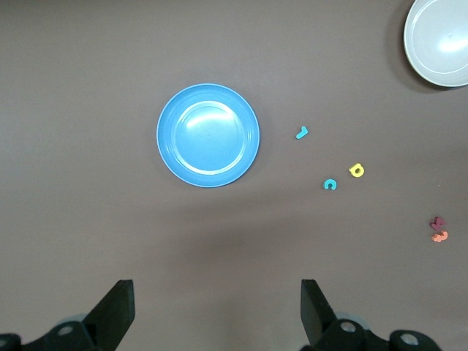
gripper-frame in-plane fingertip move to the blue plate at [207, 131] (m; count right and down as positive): -0.048, -0.121
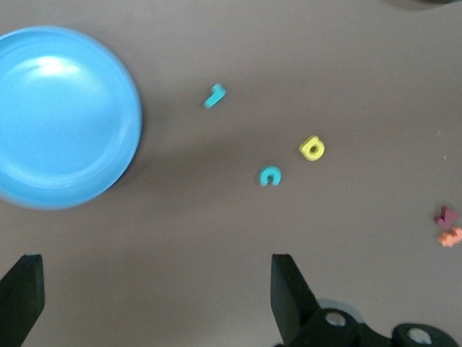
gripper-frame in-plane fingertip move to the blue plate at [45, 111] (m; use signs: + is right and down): -0.143, -0.044
